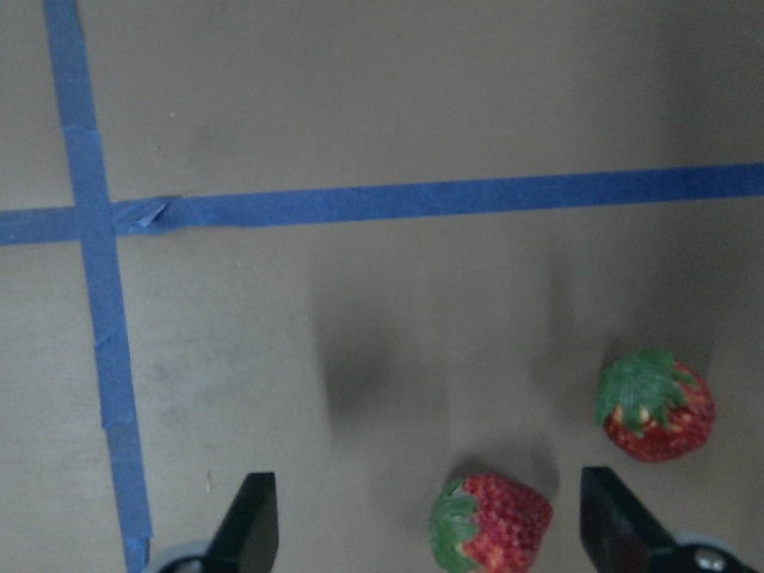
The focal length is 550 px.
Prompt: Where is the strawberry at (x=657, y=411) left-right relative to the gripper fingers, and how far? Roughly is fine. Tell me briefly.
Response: Should be 6 cm to the right.

